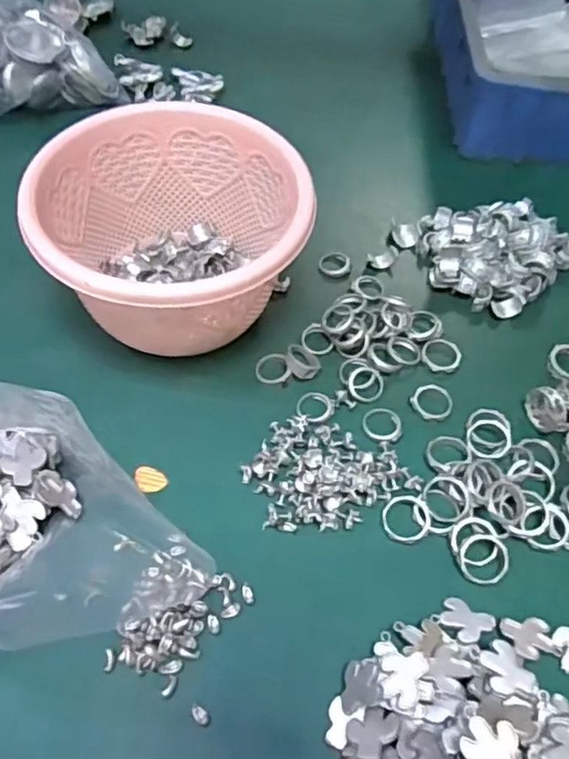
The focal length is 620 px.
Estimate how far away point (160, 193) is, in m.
0.316
